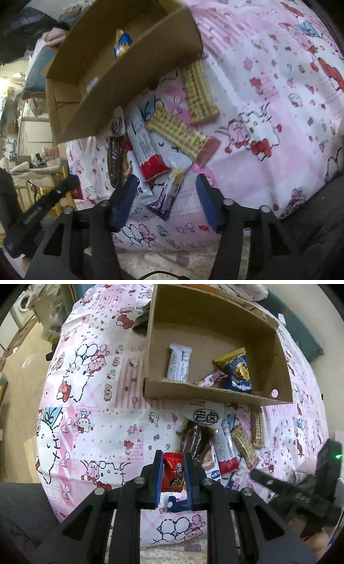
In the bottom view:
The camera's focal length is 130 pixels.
Compute the depth of point x=185, y=403 in camera coordinates.
[A] 52 millimetres [B] 108 millimetres [C] 222 millimetres [D] 458 millimetres
C

How far into the scene is the dark brown packet seen at x=195, y=439, counting from the camera?
[A] 202 millimetres [B] 666 millimetres [C] 367 millimetres [D] 111 millimetres
A

How far is the white bar seen at x=180, y=364 from me, looking through this camera?
[A] 106 millimetres [B] 217 millimetres [C] 52 millimetres
B

Between the small red snack packet seen at x=173, y=471 and the cartoon-print bedspread seen at x=97, y=418, how much farther out is the latter?
[A] 71 millimetres [B] 148 millimetres
A

distance camera the small brown packet seen at x=213, y=379
[A] 227 millimetres [B] 366 millimetres
A

Determine whether point x=118, y=317 is positioned at a distance of less than 500 millimetres from the camera.
[A] Yes [B] No
A

